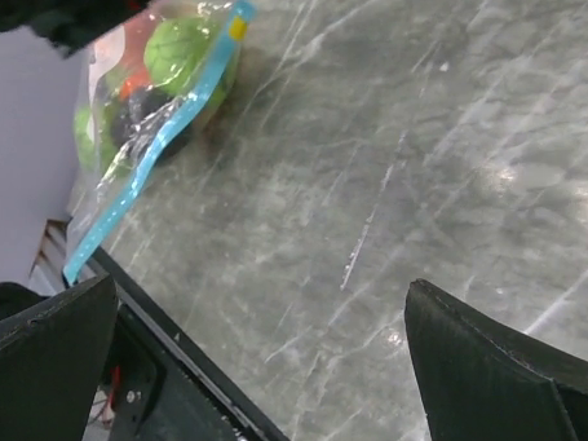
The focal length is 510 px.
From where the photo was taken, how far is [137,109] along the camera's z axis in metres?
0.398

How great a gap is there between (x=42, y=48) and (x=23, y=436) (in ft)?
2.196

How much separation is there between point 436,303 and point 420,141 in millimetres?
201

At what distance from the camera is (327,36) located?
1.264 feet

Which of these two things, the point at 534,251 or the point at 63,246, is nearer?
the point at 534,251

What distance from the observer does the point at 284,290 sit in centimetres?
36.3

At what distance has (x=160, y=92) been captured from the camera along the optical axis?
38.7cm

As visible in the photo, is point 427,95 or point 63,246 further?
point 63,246

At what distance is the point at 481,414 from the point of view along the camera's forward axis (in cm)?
9.4

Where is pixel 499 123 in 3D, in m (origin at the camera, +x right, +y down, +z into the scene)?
(0.109, -0.052, 0.275)

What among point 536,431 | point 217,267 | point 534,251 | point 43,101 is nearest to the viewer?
point 536,431

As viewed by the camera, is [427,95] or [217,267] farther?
[217,267]

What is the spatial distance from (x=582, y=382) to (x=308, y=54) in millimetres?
357

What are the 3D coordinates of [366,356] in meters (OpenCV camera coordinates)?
(0.043, 0.081, 0.304)

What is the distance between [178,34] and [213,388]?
27.3cm

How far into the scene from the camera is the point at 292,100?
0.399 m

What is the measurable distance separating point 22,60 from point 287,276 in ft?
1.642

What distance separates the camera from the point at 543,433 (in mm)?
73

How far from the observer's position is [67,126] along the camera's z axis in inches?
27.31

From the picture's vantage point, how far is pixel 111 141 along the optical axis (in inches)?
16.30

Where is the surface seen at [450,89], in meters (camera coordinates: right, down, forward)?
(0.091, -0.076, 0.300)

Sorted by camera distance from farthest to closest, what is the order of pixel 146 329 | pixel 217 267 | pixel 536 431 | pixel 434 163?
pixel 146 329 → pixel 217 267 → pixel 434 163 → pixel 536 431

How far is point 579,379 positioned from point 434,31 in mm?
280
